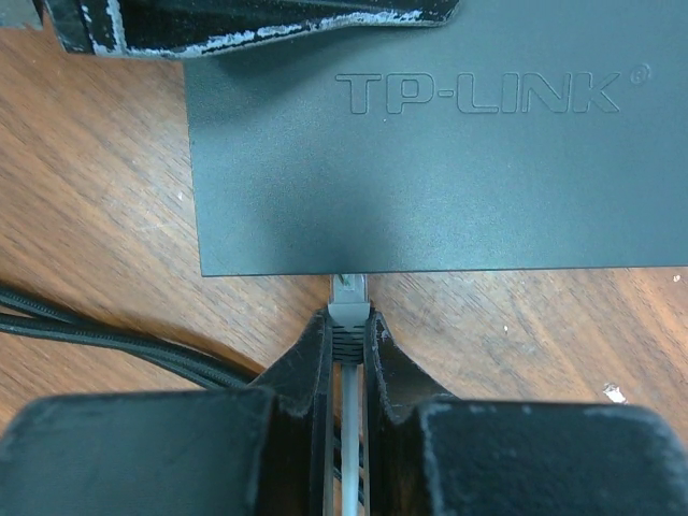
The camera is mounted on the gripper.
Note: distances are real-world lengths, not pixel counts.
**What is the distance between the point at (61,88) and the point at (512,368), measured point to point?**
Straight line: 18.1 cm.

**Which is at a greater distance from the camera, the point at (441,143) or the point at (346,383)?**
The more distant is the point at (346,383).

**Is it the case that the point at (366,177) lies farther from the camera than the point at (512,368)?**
no

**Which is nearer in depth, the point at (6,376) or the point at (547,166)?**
The point at (547,166) is the nearer one.

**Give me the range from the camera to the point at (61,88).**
13.2 cm.

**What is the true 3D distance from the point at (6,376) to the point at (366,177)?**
I get 15.1 cm.

